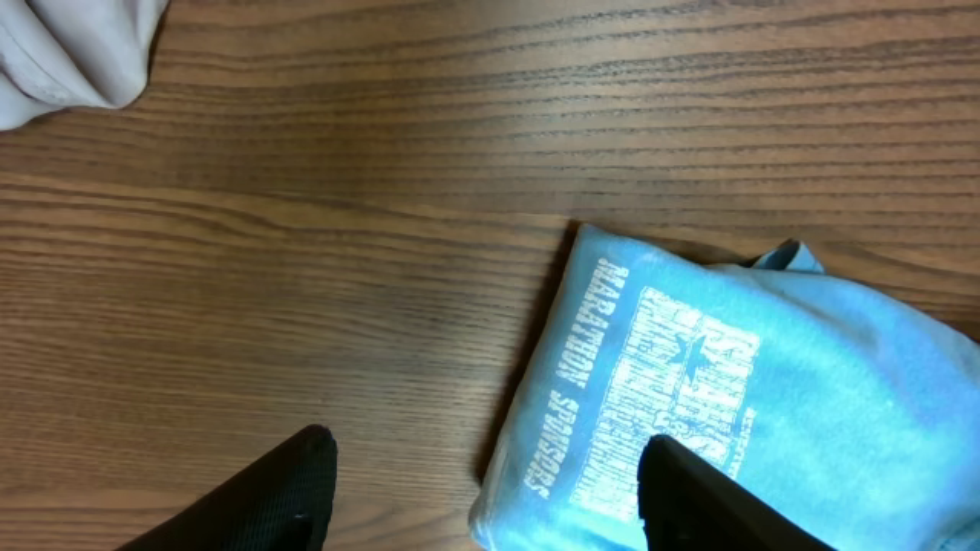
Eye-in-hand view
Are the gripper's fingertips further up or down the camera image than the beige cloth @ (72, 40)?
down
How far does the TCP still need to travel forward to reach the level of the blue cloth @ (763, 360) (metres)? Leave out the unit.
0.081
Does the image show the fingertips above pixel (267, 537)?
yes
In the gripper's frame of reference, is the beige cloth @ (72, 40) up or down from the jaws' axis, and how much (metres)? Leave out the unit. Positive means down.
-0.071
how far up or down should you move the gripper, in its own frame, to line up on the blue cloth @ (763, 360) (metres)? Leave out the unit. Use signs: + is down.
0.037
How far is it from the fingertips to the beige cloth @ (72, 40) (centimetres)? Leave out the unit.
18.8
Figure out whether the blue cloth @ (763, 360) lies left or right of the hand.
right
